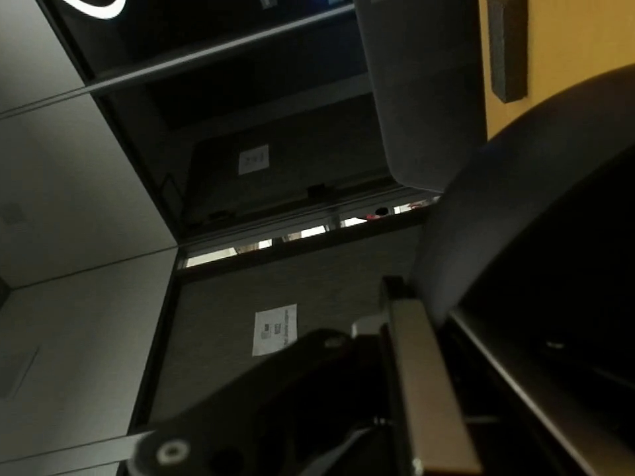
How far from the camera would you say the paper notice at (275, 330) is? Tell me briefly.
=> The depth is 241 centimeters.
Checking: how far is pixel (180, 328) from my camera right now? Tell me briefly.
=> The camera is 258 centimeters from pixel (180, 328).
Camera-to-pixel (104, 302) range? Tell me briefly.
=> Looks like 281 centimeters.
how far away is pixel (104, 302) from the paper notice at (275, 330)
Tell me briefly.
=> Roughly 110 centimeters in a straight line.
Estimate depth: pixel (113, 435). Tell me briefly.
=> Somewhere near 211 centimeters.
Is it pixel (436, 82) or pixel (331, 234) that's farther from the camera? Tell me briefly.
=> I'd go with pixel (331, 234).
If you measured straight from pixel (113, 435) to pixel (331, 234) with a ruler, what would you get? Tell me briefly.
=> Straight line: 147 centimeters.
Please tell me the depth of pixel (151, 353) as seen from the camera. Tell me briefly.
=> Roughly 243 centimeters from the viewpoint.
